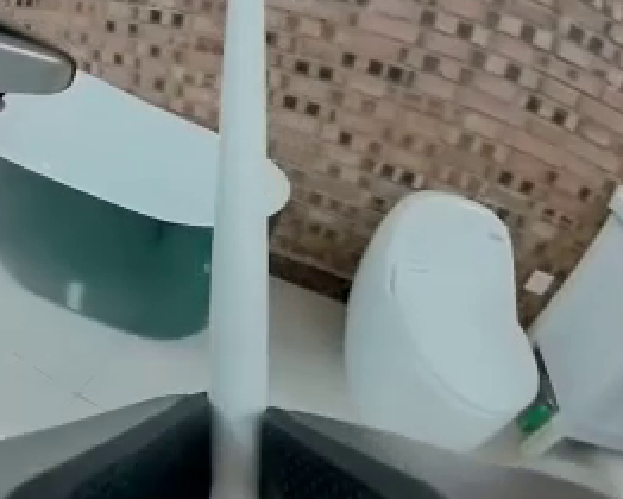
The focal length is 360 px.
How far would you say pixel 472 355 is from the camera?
33.09 inches

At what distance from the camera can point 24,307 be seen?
0.96 metres

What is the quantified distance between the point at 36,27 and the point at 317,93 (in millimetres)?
1293

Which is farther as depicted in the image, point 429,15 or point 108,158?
point 108,158

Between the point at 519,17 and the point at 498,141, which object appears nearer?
the point at 519,17

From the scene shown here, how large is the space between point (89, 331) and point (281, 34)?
1.15 metres

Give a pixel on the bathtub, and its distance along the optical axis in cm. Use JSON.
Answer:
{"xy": [89, 224], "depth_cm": 74.8}

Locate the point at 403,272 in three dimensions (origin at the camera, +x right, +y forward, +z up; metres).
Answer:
(0.251, 0.989, -0.062)

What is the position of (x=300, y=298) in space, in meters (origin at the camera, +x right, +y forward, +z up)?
(-0.041, 1.468, -0.199)

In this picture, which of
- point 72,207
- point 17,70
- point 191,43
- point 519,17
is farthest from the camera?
point 191,43

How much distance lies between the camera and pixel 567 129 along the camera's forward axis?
103.7 cm

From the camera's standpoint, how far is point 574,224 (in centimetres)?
119.6

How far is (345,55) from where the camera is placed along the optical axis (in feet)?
3.45

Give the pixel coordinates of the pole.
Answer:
(246, 224)

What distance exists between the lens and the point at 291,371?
1.16m

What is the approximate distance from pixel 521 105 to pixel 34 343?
1.68 metres

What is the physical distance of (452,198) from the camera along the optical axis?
1065 mm

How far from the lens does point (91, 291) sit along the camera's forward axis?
3.007 feet

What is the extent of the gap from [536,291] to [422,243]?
70.2 centimetres
